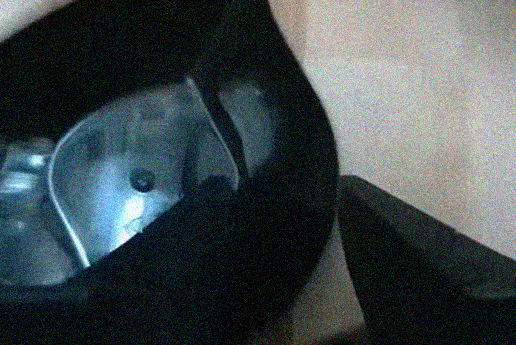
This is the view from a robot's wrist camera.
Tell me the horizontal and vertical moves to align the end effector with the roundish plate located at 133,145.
The sideways and vertical offset from the gripper's axis to the roundish plate located at 133,145 is 3.9 cm left and 1.0 cm up.
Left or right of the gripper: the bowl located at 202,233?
Compared with the jaws, the bowl located at 202,233 is off to the left.
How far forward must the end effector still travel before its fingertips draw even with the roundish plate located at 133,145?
In the pointing direction, the distance still to close between the jaws and the roundish plate located at 133,145 is 0.9 cm.
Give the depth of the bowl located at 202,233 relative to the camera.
In camera coordinates, the bowl located at 202,233 has a depth of 7.6 cm.
